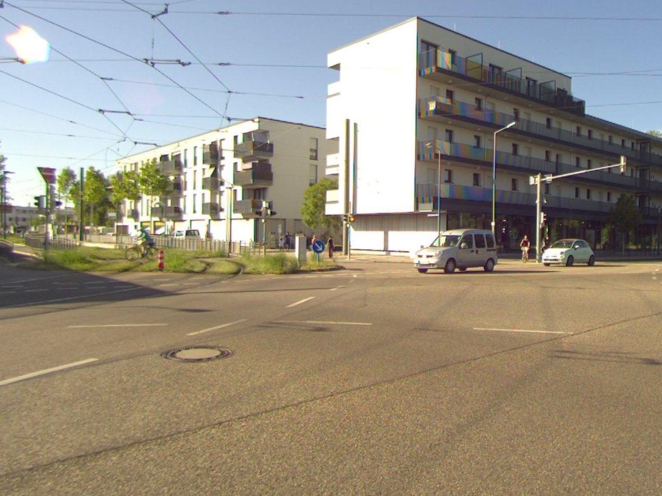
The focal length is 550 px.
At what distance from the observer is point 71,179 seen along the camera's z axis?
80365 millimetres

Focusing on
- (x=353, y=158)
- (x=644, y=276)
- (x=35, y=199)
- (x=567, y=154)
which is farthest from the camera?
(x=567, y=154)

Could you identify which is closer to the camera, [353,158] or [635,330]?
[635,330]

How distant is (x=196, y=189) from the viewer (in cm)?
7133

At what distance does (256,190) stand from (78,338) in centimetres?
5537

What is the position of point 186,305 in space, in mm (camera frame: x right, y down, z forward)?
(-2692, 1045, 10996)

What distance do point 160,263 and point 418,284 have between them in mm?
13330

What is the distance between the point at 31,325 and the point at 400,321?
5.61 m

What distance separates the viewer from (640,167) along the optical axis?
62.2 m

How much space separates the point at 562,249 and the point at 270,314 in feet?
79.0

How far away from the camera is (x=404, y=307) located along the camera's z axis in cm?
971

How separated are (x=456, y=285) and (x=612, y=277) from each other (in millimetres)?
6521

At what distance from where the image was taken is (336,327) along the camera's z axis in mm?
7914

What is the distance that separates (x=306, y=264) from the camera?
23.4 metres

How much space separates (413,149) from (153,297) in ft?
93.8

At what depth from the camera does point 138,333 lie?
25.4 ft

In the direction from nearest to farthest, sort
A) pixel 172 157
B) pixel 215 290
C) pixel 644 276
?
pixel 215 290
pixel 644 276
pixel 172 157

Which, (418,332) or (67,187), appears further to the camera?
(67,187)

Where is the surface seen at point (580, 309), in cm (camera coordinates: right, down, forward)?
(456, 109, 961)

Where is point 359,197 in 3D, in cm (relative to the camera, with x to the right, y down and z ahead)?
(237, -380, 4330)

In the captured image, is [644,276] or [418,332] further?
[644,276]

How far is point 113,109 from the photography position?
21.5 m

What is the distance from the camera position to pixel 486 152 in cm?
4372
